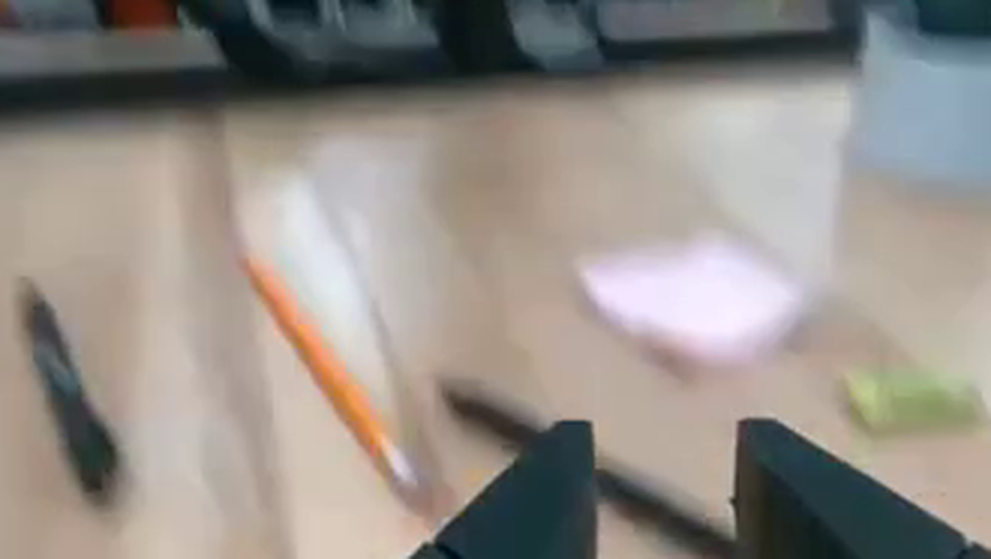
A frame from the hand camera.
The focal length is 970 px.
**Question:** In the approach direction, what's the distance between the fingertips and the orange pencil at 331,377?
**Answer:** Something like 0.213 m.

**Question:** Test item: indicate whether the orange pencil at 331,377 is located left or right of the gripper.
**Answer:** Left, I think.

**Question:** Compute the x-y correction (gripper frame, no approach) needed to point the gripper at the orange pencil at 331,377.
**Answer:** The gripper should go 0.093 m left and 0.092 m down.

